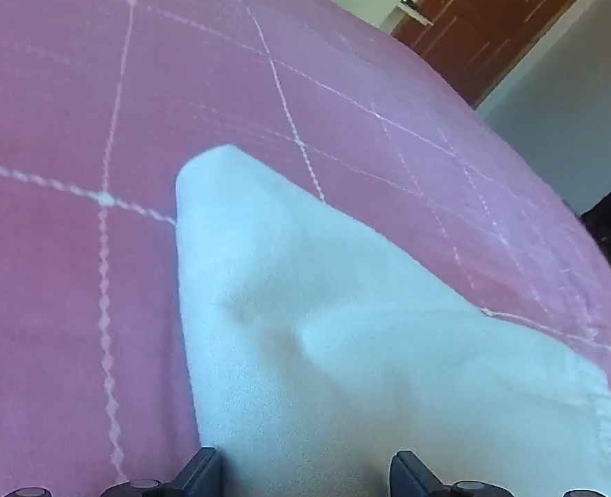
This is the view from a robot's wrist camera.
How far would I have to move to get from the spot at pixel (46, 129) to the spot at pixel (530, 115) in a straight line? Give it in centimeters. 318
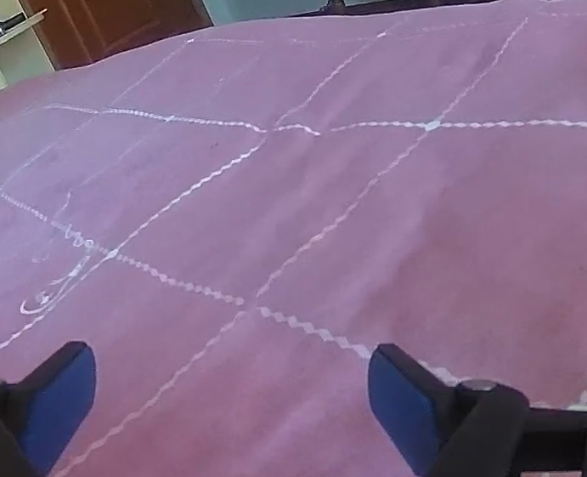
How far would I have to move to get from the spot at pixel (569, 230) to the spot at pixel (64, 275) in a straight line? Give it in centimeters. 28
